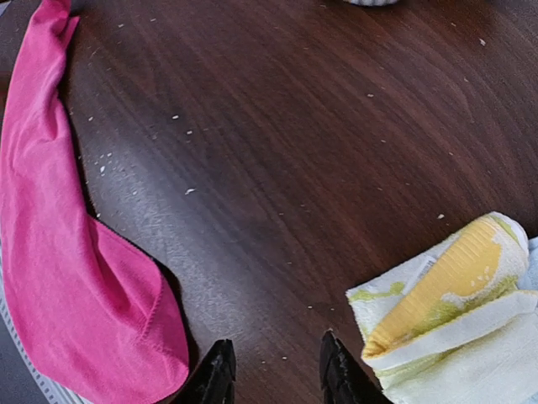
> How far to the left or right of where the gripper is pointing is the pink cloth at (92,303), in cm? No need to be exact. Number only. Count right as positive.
-18
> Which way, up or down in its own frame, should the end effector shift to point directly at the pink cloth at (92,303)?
down
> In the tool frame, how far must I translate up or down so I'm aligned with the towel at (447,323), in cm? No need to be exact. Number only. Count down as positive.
3
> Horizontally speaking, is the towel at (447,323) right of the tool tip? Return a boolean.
true
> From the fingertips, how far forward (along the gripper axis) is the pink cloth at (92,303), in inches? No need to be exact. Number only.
4
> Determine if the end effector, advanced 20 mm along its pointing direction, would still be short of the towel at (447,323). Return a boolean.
true
